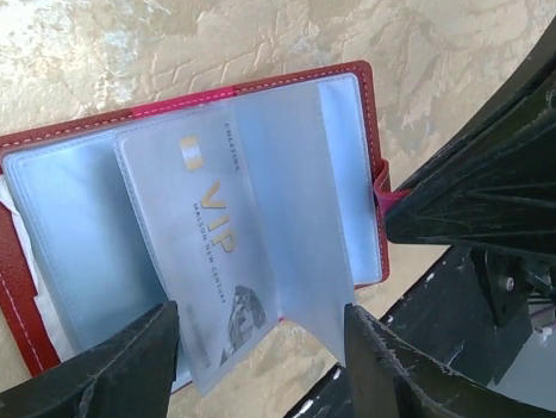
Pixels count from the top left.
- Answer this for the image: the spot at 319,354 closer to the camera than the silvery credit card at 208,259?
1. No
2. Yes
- 1
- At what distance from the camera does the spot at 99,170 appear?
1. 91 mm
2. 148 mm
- 2
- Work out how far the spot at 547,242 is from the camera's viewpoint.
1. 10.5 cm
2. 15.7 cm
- 2
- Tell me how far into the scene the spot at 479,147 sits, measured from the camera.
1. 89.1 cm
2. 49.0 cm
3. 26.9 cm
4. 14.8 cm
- 4
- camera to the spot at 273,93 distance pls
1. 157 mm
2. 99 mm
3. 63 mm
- 1
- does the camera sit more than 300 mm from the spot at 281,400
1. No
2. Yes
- 1
